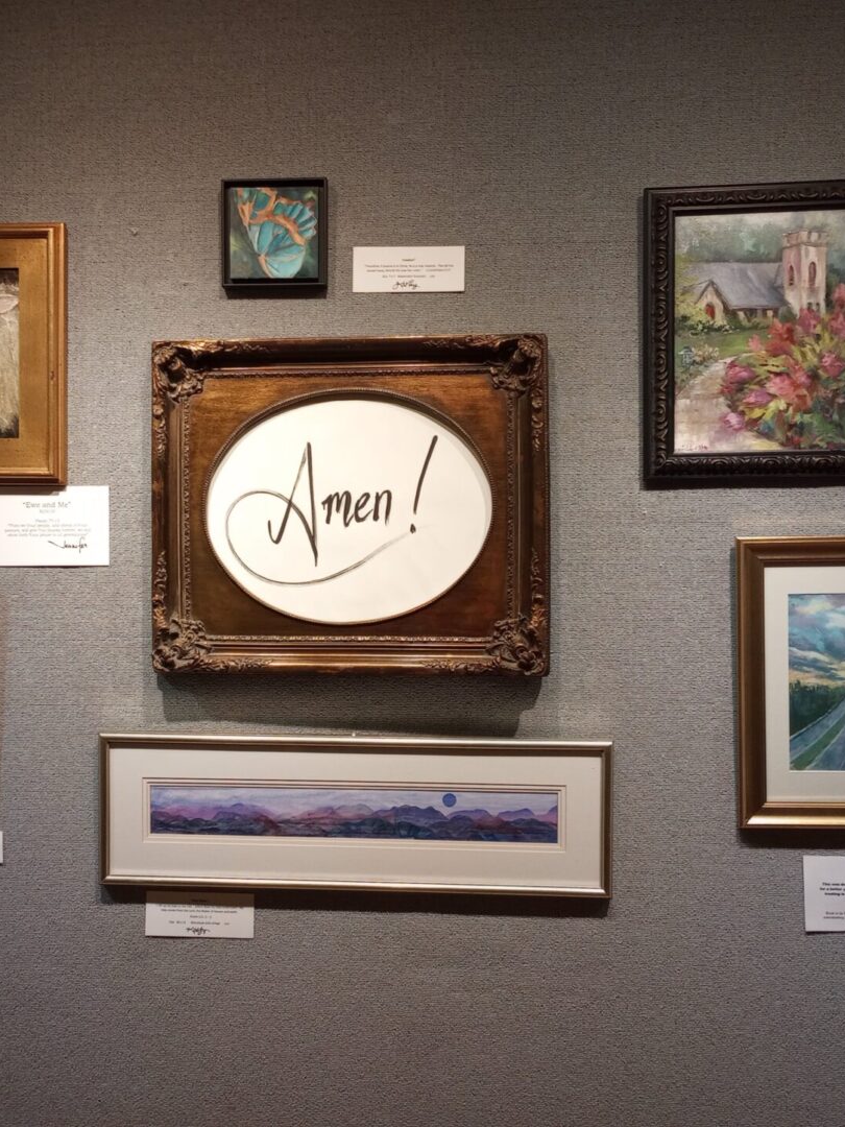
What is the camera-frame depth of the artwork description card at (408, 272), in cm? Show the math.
Edge pixels: (352, 269), (464, 269)
Physical size across the line of sight ≈ 19.0 cm
Apparent size = 464 - 352 = 112 px
Focal length ≈ 1210 px
Depth = focal length * physical size / apparent size = 1210 * 19.0 / 112 = 205.3 cm
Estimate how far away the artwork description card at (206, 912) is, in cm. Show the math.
Edge pixels: (145, 914), (254, 916)
Physical size across the line of sight ≈ 19.0 cm
Apparent size = sqrt((254 - 145)^2 + (916 - 914)^2) = 109 px
Depth = focal length * physical size / apparent size = 1210 * 19.0 / 109 = 210.9 cm
